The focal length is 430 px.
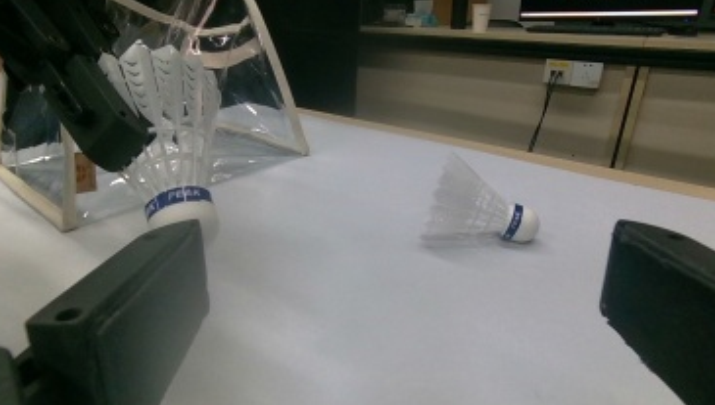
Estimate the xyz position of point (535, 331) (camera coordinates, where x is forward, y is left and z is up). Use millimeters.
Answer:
(220, -93, -68)

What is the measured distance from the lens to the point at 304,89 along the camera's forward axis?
126.9 centimetres

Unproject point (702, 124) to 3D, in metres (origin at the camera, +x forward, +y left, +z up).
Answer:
(1.202, -0.994, 0.226)

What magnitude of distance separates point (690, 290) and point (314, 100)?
4.213ft

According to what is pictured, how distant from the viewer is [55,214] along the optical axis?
1.062ft

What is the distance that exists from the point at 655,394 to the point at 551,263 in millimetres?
107

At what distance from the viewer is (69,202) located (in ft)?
1.032

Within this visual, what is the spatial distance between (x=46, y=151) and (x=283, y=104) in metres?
0.226

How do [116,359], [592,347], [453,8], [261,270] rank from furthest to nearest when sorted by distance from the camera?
[453,8] → [261,270] → [592,347] → [116,359]

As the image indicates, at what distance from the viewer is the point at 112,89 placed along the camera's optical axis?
16.8 cm

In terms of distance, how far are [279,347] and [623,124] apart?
1.444 meters

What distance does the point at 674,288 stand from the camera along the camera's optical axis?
0.225ft

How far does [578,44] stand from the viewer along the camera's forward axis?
1.304 m

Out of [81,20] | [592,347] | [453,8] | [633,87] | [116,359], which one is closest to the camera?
[116,359]

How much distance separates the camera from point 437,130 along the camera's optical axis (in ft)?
5.744

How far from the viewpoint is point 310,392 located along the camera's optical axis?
0.187 m

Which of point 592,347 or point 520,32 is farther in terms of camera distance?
point 520,32

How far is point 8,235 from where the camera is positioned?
1.034ft

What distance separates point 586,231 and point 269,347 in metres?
0.249

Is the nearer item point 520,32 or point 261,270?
point 261,270

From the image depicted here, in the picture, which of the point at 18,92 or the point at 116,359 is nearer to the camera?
the point at 116,359

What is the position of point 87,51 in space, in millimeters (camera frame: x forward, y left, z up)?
(182, 115, 64)

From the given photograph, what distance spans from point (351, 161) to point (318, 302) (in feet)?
0.813
